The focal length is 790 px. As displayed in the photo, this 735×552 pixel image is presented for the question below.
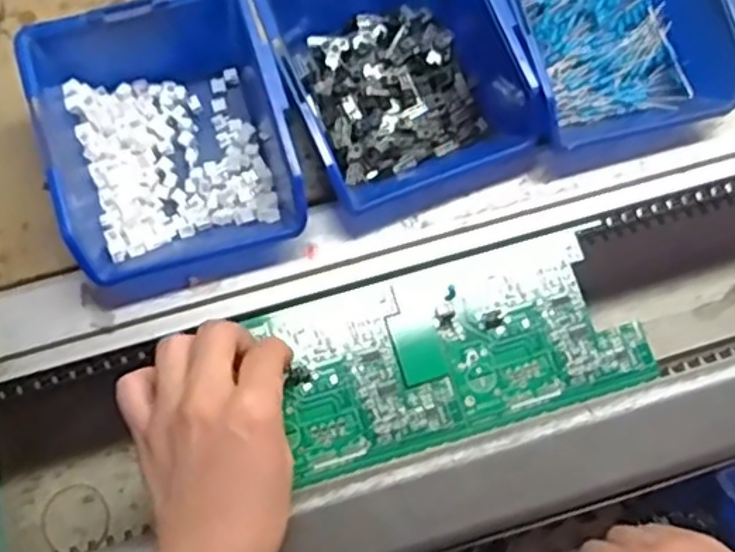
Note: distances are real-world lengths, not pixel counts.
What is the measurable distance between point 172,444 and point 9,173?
208mm

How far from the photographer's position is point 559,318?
43.5 centimetres

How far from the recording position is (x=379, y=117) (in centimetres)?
46.1

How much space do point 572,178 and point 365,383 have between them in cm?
16.4

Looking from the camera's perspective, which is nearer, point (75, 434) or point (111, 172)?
point (111, 172)

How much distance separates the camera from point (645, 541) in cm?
38.4

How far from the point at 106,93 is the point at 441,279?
0.212 metres

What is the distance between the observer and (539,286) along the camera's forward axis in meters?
0.440

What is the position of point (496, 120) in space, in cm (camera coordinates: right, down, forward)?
(7.4, -8.7, 46.1)

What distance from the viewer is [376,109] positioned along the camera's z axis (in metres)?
0.463

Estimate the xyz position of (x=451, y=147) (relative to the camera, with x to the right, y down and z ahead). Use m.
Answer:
(0.048, -0.071, 0.454)

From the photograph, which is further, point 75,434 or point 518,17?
point 75,434

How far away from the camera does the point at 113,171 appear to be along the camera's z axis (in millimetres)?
444

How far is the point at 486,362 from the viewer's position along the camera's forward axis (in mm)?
426

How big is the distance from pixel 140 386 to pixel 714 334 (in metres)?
0.385

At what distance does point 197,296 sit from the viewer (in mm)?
428

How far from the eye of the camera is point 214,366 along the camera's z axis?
359 millimetres

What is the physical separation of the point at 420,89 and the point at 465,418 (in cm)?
19.1

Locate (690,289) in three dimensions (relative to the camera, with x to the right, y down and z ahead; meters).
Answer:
(0.231, 0.011, 0.560)

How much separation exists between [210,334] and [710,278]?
14.72 inches
